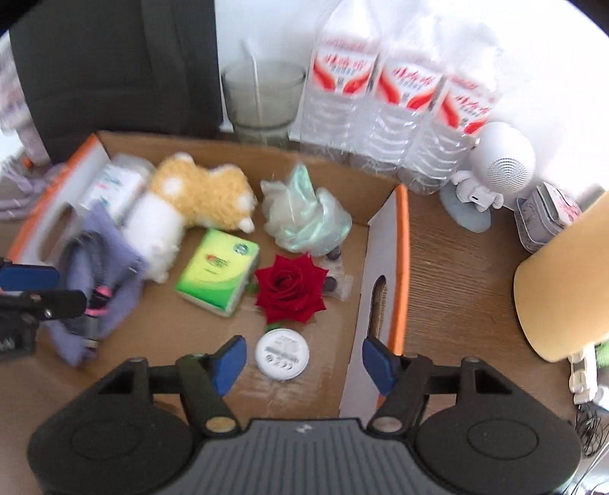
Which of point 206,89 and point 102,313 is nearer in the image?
point 102,313

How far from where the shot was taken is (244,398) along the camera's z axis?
20.1 cm

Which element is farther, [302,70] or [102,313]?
[302,70]

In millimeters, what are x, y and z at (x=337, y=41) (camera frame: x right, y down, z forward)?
(27, -202, 183)

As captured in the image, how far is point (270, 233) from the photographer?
0.249 m

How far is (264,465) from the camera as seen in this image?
0.044 metres

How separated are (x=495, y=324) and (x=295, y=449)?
0.963ft

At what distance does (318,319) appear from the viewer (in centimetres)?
23.6

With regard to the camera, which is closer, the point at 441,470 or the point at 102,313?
the point at 441,470

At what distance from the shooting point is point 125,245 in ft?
0.637

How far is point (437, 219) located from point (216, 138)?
292 mm

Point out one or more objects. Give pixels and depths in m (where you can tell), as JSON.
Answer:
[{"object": "green tissue pack", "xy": [218, 278], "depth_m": 0.220}, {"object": "glass", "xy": [263, 99]}, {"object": "cardboard box", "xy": [385, 267], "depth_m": 0.216}, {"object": "white round lid", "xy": [282, 354], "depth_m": 0.211}, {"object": "pale green plastic bag", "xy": [305, 217], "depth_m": 0.221}, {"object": "plush dog", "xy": [190, 206], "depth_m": 0.221}]

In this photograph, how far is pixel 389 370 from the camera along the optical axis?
0.094m

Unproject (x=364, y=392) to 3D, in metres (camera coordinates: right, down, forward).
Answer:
(0.041, 0.082, 0.181)

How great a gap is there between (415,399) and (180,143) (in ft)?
0.869

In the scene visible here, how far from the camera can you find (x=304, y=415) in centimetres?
20.1

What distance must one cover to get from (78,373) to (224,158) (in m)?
0.240

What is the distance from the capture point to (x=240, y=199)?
23.1cm
